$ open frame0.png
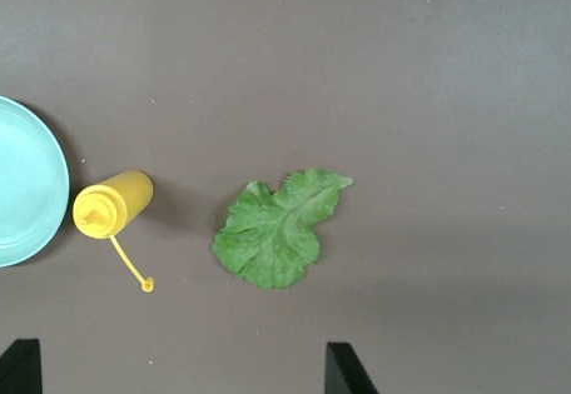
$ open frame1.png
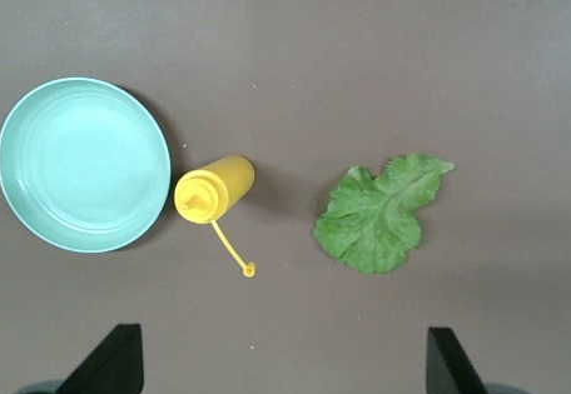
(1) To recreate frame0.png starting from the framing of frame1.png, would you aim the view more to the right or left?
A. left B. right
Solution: B
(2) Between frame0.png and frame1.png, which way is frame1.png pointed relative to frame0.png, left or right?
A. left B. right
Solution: A
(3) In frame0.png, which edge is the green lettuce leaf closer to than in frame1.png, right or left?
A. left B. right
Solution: A
